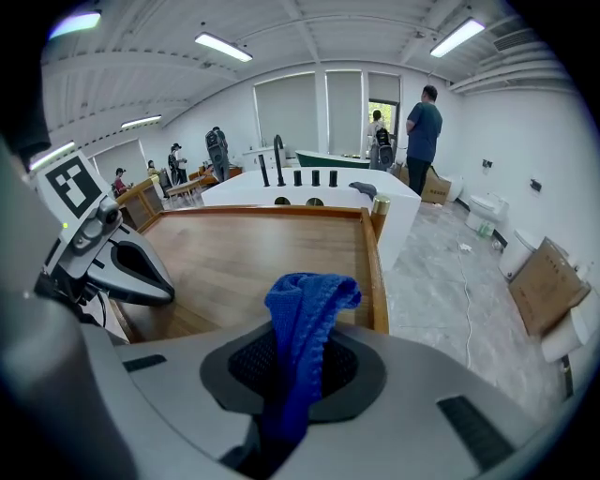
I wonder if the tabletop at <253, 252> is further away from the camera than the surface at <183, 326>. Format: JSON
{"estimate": true}

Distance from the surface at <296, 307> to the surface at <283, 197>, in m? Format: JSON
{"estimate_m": 0.827}

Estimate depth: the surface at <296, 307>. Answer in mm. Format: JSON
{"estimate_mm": 82}

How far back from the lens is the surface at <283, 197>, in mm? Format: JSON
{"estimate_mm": 831}

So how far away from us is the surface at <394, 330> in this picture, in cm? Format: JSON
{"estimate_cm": 64.2}

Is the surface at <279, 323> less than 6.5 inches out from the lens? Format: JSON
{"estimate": true}

